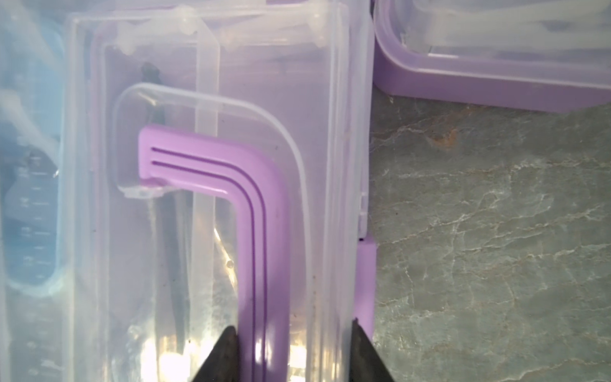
Depth to the point at (x=383, y=144), please. [mm]
Answer: About 200 millimetres.
Quick sanity check: the point at (x=546, y=134) more than 100 millimetres out from the camera?
Answer: Yes.
please estimate depth for the point at (x=547, y=165)
[mm]
Answer: About 193 millimetres.
Any idea how far the point at (x=426, y=255) is from the point at (x=546, y=134)? [mm]
Answer: About 112 millimetres.
ok so the point at (x=157, y=149) and the point at (x=456, y=147), which one is further away from the camera in this shot
Answer: The point at (x=456, y=147).
